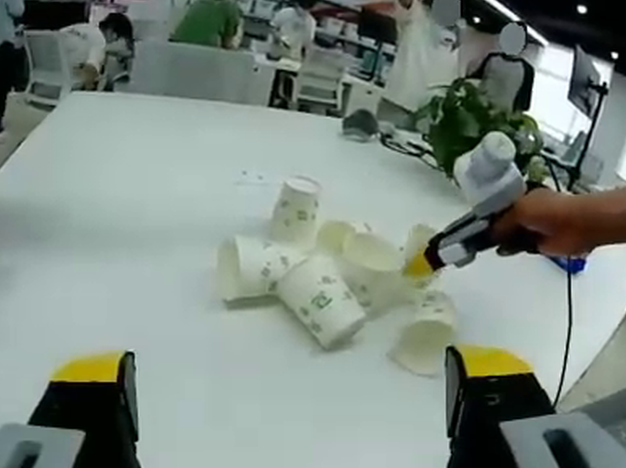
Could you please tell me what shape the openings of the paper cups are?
Round

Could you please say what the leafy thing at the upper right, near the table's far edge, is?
A green plant

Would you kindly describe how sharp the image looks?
The image is rather soft and slightly blurry, with little fine detail.

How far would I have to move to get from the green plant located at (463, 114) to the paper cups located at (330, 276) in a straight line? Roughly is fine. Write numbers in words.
Sixty-five centimetres.

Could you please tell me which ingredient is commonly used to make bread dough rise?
Yeast

